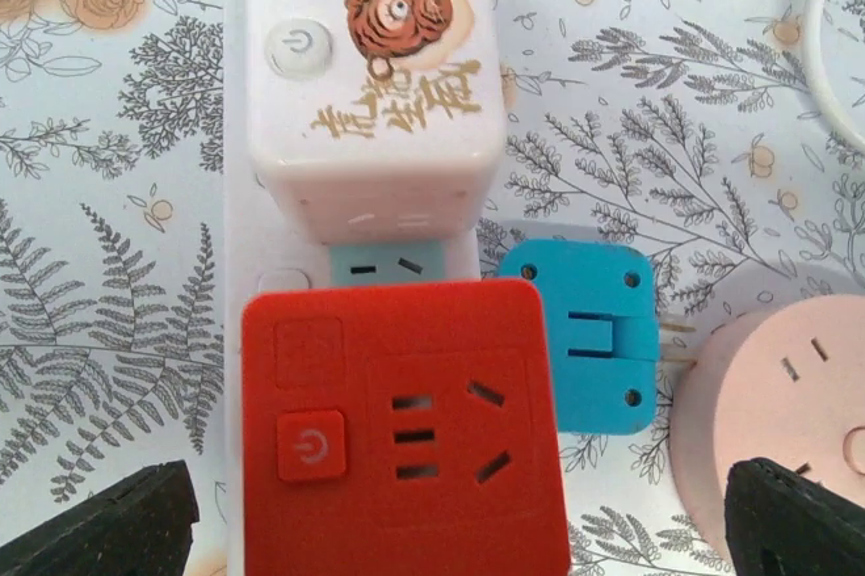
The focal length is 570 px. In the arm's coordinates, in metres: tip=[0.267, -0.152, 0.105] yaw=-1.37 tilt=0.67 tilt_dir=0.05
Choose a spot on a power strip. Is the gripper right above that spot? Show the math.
Power strip: at (830, 387)
Spot straight below the gripper: (450, 486)
Offset right in the image ≈ 0.128 m
Offset up in the image ≈ 0.020 m
Image right, in the arm's axes = (cos(yaw), sin(yaw)) = (cos(-1.37), sin(-1.37)) = (0.199, -0.980)
Image up, in the arm's axes = (-sin(yaw), cos(yaw)) = (0.980, 0.199)
Move = offset right × image right + offset up × image up = 0.128 × (0.199, -0.980) + 0.020 × (0.980, 0.199) = (0.045, -0.121) m
Goal = tip + move = (0.267, -0.152) + (0.045, -0.121) = (0.312, -0.273) m
Length of the move = √(0.045² + (-0.121)²) = 0.129 m
Lined up (within 0.02 m)? 0.129 ≥ 0.02, so no
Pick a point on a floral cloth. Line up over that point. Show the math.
Floral cloth: at (680, 160)
Spot straight below the gripper: (450, 486)
Offset right in the image ≈ 0.102 m
Offset up in the image ≈ 0.110 m
Image right, in the arm's axes = (cos(yaw), sin(yaw)) = (cos(-1.37), sin(-1.37)) = (0.199, -0.980)
Image up, in the arm's axes = (-sin(yaw), cos(yaw)) = (0.980, 0.199)
Move = offset right × image right + offset up × image up = 0.102 × (0.199, -0.980) + 0.110 × (0.980, 0.199) = (0.128, -0.078) m
Goal = tip + move = (0.267, -0.152) + (0.128, -0.078) = (0.395, -0.230) m
Length of the move = √(0.128² + (-0.078)²) = 0.150 m
Lined up before the move (within 0.02 m)? 0.150 ≥ 0.02, so no
